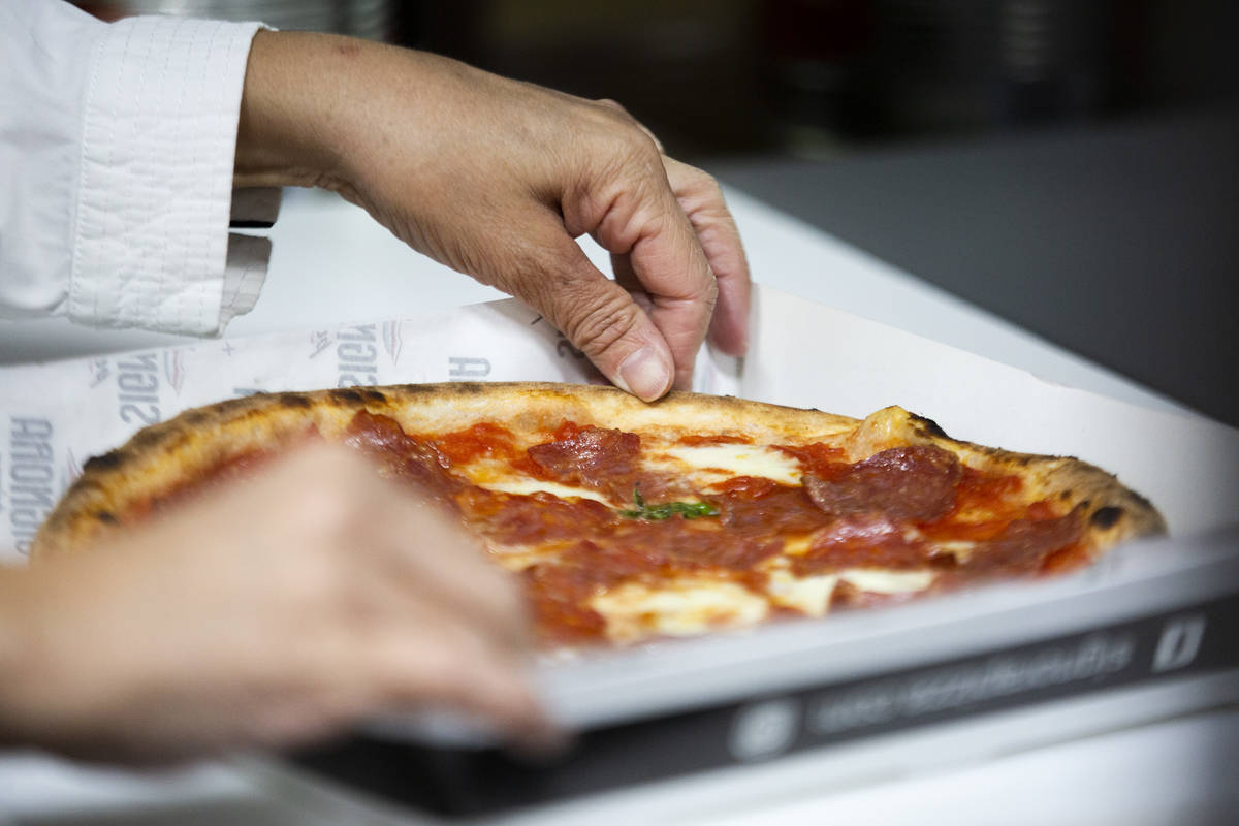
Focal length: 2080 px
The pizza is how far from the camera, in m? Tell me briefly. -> The pizza lies at roughly 0.604 metres from the camera.
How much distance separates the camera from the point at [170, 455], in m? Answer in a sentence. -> Relative to the camera, the point at [170, 455] sits at a depth of 0.576 metres.
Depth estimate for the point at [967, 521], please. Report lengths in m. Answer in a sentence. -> The distance between the lens and the point at [967, 521] is 0.580 metres.
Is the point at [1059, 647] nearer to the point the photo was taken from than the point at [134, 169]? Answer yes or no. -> yes
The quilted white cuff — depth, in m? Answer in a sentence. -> The image puts the quilted white cuff at a depth of 0.642 metres.
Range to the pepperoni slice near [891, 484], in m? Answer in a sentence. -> Relative to the camera, the pepperoni slice near [891, 484] sits at a depth of 0.590 metres.
